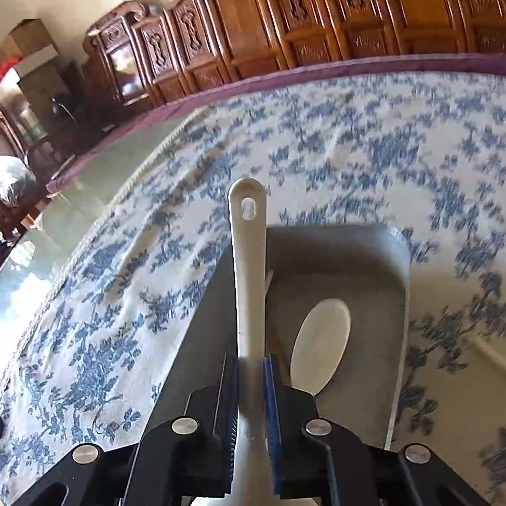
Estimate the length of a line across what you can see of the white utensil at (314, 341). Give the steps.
Physical size ≈ 3.1 cm
Edge pixels: (297, 335), (343, 353)
Apparent size = √((343 - 297)² + (353 - 335)²) = 49 px
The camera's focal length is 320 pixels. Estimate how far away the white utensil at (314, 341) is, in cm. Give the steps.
Depth = focal length · physical size / apparent size = 320 · 3.1 / 49 = 20.2 cm
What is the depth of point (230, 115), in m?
0.550
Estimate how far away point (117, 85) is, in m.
1.419
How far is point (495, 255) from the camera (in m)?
0.192
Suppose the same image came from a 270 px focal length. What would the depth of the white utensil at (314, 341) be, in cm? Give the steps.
Depth = focal length · physical size / apparent size = 270 · 3.1 / 49 = 17.1 cm
